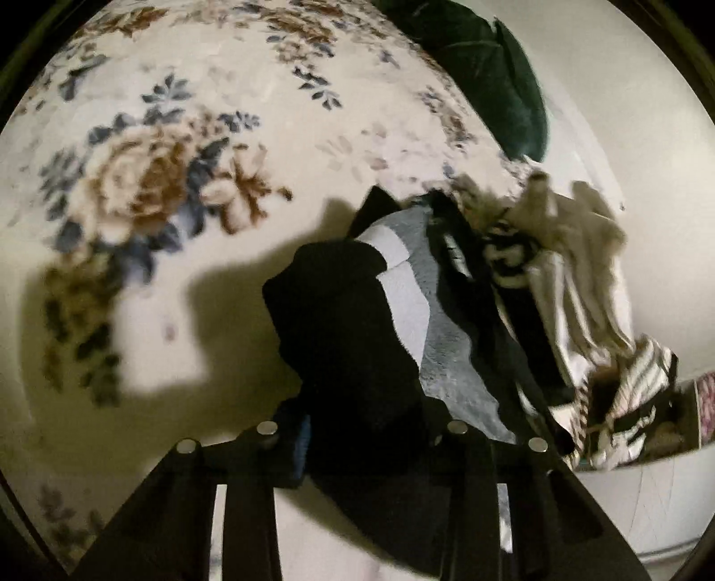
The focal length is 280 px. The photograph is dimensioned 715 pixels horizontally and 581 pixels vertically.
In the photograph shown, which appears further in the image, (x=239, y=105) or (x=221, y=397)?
(x=239, y=105)

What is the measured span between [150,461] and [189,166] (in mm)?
193

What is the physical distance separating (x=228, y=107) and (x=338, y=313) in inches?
8.84

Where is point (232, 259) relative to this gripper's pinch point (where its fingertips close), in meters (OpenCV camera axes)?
(-0.079, -0.062, 0.028)

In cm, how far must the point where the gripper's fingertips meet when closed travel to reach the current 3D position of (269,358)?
6.1

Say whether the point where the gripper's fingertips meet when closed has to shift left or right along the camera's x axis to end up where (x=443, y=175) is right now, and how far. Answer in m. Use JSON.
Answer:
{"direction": "right", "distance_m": 0.122}

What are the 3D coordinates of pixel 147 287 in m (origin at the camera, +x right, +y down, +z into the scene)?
(-0.121, -0.009, 0.123)

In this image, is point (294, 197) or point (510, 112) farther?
point (510, 112)

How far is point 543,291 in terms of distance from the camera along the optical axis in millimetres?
293

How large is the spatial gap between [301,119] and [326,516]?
1.137 ft

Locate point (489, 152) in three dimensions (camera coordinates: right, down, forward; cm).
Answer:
(34.9, -40.0, 58.6)

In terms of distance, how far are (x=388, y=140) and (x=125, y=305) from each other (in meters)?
0.321

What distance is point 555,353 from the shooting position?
319 millimetres

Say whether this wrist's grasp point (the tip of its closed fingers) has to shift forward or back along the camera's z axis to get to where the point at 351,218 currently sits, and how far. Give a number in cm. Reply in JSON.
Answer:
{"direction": "forward", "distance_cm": 9.5}

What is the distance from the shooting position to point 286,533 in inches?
5.31

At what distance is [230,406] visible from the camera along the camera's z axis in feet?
0.450

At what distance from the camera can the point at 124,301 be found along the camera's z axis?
4.45 inches

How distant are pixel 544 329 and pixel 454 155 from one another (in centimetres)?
32.3

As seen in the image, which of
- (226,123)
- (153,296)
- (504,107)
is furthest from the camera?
(504,107)

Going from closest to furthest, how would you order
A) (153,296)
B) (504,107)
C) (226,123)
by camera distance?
1. (153,296)
2. (226,123)
3. (504,107)

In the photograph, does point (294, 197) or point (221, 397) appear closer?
point (221, 397)

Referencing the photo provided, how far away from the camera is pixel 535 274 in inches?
11.47

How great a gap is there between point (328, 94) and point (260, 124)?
12.5 cm

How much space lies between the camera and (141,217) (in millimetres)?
125

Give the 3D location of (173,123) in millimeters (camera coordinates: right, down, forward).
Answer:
(-148, -144, 146)

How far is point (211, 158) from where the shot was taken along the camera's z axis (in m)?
0.162

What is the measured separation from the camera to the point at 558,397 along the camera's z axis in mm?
352
